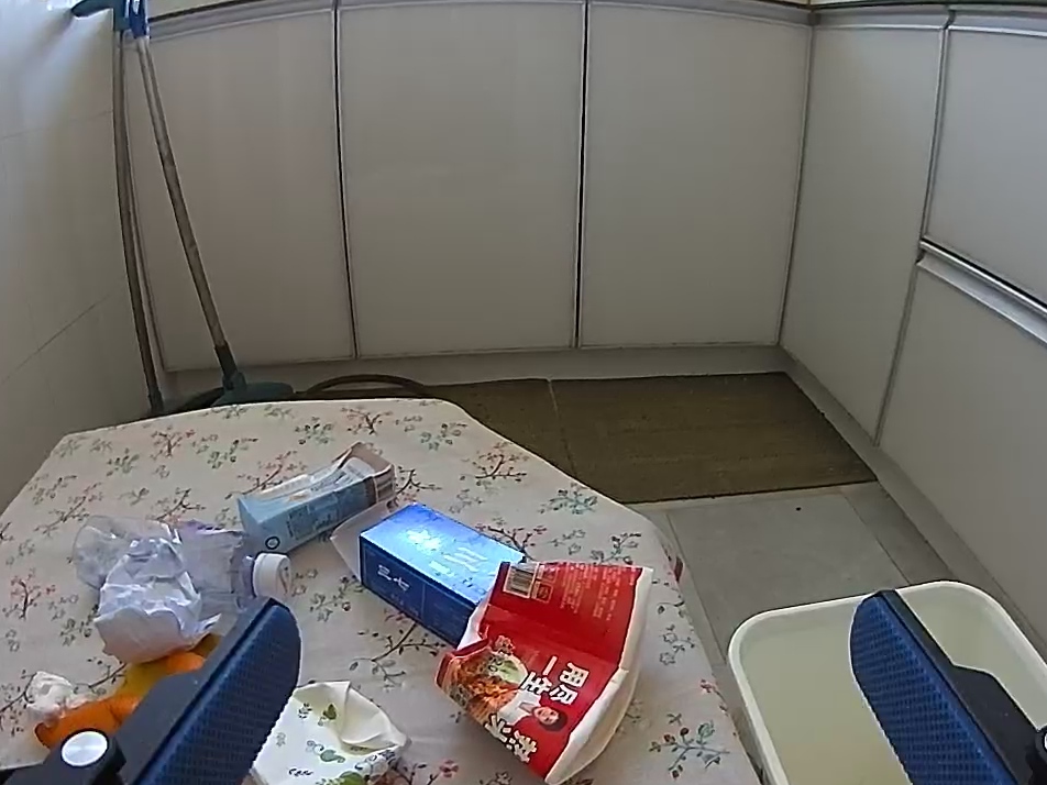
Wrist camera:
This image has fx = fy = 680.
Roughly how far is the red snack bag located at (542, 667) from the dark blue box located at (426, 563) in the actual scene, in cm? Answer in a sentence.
The Euclidean distance from the red snack bag located at (542, 667) to the dark blue box located at (426, 563) measures 10.6 cm.
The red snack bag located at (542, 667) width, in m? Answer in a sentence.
The estimated width of the red snack bag located at (542, 667) is 0.098 m.
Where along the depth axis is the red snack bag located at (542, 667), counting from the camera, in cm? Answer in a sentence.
The camera sees the red snack bag located at (542, 667) at a depth of 35.5 cm.
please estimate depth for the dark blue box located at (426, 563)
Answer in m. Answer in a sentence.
The dark blue box located at (426, 563) lies at roughly 0.413 m from the camera.
